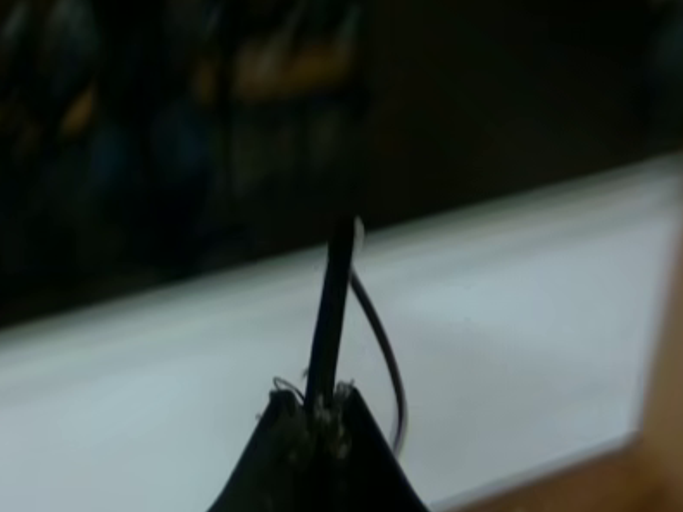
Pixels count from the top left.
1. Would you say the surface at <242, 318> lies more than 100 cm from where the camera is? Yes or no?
No
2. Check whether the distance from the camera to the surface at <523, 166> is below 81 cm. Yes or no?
Yes
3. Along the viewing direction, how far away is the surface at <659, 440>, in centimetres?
74.1 cm
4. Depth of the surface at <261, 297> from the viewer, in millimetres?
487 mm
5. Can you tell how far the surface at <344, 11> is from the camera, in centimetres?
42.5 cm
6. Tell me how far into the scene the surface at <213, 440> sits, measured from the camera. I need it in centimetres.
53.3 cm
